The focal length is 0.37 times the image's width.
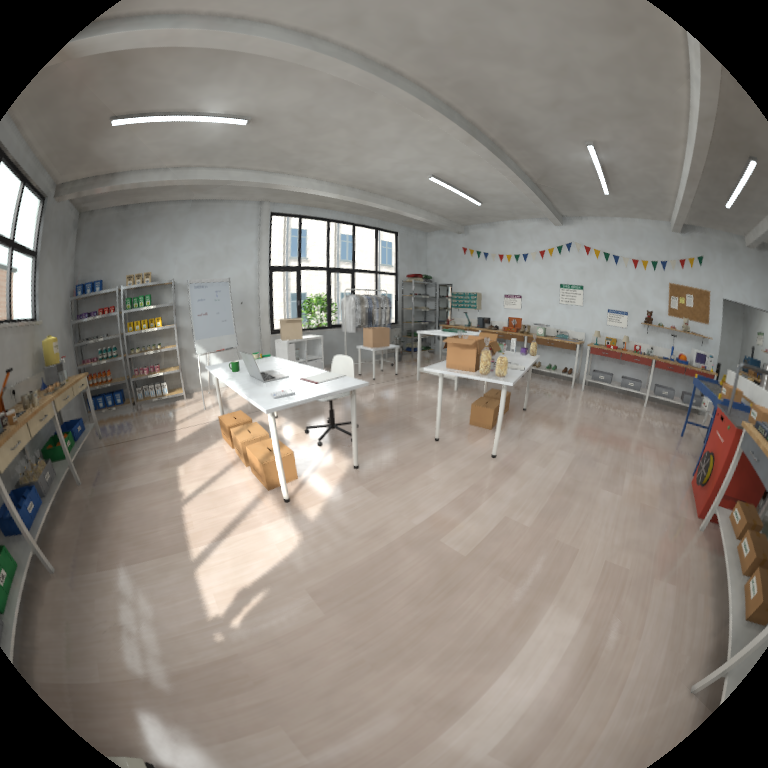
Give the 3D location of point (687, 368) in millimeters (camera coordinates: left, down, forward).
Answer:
(-4868, -249, 2585)

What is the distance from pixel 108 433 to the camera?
93.54 inches

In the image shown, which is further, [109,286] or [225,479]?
[109,286]

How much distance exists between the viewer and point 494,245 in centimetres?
554.8

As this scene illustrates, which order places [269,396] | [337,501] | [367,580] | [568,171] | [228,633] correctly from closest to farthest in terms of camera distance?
[228,633]
[367,580]
[269,396]
[337,501]
[568,171]

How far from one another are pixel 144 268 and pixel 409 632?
17.719 feet

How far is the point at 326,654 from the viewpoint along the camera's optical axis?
29.77 inches

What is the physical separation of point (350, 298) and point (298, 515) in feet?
13.687

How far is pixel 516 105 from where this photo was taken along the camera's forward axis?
1482 mm

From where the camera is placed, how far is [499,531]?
1.471 metres

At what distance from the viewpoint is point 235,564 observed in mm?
1173

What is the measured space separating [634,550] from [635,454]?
153.9cm

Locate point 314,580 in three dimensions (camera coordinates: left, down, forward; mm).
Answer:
(354, 1002, 1157)

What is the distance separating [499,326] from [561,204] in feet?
10.029

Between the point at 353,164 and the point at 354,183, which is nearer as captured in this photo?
the point at 353,164

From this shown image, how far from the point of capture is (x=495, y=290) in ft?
19.105

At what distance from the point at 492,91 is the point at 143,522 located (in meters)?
4.432

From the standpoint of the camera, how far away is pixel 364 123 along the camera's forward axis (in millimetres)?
2089

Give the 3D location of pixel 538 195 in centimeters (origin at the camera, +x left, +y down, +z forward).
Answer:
(-242.1, -295.3, 323.0)

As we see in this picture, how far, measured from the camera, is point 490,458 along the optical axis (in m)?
2.333

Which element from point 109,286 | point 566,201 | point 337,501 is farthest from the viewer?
point 566,201

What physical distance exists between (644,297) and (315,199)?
6365 millimetres

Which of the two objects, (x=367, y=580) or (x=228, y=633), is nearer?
(x=228, y=633)
